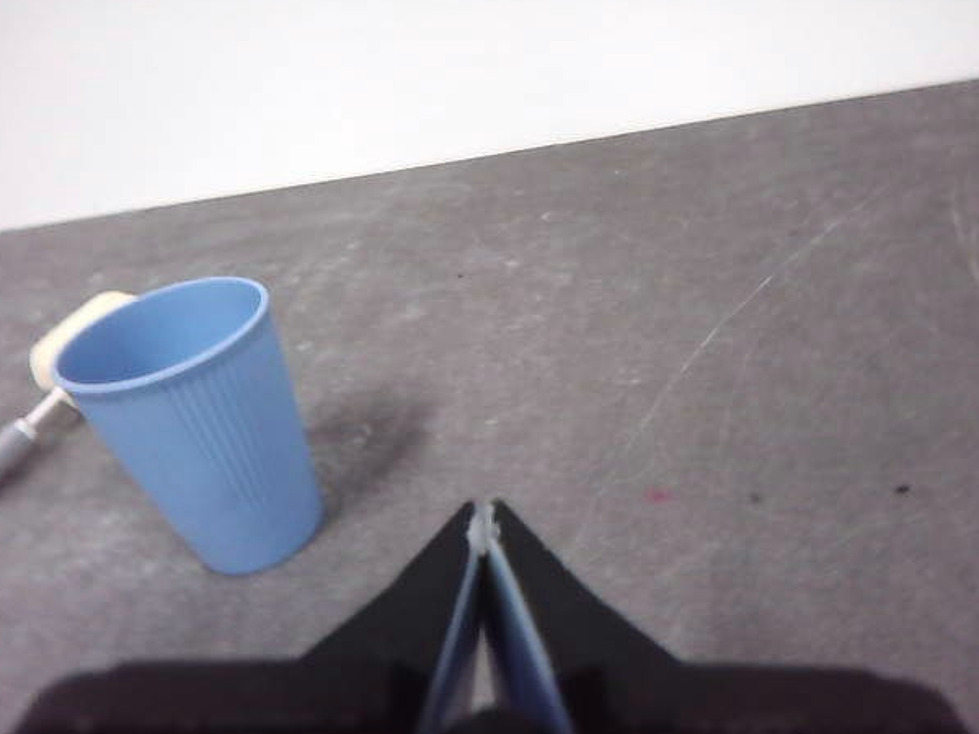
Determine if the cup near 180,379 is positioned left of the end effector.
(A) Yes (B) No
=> A
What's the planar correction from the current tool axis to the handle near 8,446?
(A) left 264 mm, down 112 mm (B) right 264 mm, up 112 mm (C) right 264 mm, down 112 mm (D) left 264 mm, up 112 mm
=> A
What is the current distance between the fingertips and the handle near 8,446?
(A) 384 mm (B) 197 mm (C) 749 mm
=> A
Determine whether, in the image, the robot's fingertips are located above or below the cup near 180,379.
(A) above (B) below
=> B
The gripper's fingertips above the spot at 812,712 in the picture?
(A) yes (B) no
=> A
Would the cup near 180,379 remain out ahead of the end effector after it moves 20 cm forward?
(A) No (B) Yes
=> A
